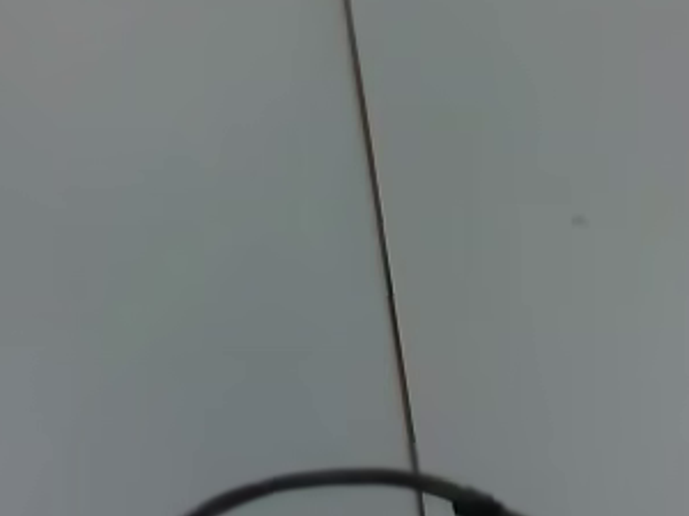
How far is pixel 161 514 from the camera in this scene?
55.7 cm

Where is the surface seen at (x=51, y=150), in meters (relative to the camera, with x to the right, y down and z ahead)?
(-0.118, -0.044, 0.563)

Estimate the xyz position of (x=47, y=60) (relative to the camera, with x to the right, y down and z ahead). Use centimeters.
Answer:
(-12.0, -8.0, 56.3)

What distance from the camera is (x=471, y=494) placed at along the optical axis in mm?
537

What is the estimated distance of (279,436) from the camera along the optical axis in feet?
1.800

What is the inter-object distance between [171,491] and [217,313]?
0.074 meters

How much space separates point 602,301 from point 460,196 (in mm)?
68

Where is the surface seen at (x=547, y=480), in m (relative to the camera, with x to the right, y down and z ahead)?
(0.078, 0.085, 0.532)

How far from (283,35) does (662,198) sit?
0.160 meters

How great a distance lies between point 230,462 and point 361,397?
0.193 ft

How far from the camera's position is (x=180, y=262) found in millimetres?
555

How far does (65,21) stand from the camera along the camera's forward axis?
56.1 cm

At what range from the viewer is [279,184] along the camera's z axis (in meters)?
0.548

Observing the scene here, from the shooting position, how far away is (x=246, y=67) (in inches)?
21.64

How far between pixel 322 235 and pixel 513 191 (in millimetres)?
76

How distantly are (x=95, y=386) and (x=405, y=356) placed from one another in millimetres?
126

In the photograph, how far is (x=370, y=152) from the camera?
54.5 cm

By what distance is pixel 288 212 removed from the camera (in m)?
0.548
